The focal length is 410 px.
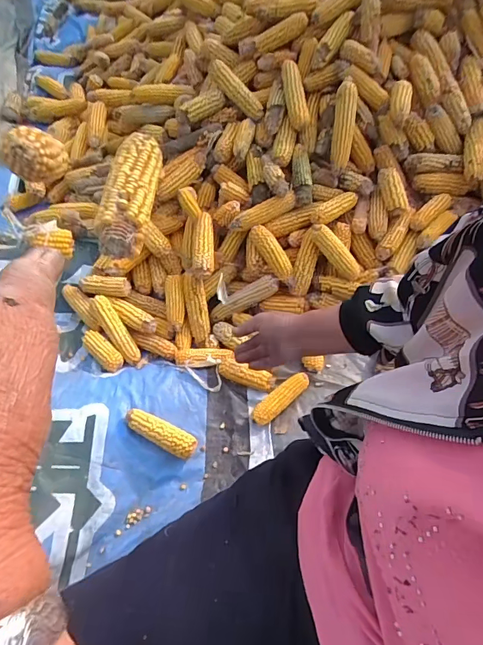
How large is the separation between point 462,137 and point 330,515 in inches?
42.26

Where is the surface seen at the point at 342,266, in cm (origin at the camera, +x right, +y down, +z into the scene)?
(24.9, -13.8, 101.8)

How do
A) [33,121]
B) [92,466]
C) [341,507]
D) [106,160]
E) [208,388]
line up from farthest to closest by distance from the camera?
[33,121] → [106,160] → [208,388] → [92,466] → [341,507]

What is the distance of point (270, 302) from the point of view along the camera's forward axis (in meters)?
1.043

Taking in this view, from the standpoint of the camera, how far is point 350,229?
1.054 meters

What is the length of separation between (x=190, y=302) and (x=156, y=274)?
135mm

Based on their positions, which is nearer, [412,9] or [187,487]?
[187,487]

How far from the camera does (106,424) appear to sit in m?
0.857

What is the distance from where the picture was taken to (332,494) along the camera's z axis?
15.37 inches

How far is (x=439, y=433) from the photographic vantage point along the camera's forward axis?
0.825 feet

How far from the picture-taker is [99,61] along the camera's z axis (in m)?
1.352

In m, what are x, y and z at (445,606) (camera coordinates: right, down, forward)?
(0.111, 0.155, 0.225)

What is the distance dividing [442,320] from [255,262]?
2.518 ft

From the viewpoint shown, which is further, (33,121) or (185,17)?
(33,121)

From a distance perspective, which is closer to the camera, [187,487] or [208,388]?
[187,487]

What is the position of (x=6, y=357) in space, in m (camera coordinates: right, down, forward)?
(-0.067, 0.010, 0.118)

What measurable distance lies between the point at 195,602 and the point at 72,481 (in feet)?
1.534

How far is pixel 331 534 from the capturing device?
0.354 meters

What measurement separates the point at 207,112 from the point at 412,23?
2.019 feet

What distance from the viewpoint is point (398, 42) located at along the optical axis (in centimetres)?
112.1

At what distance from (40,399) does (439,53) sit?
4.567 feet

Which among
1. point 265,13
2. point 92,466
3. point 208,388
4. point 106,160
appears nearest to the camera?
point 92,466

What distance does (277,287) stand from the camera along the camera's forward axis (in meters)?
1.015
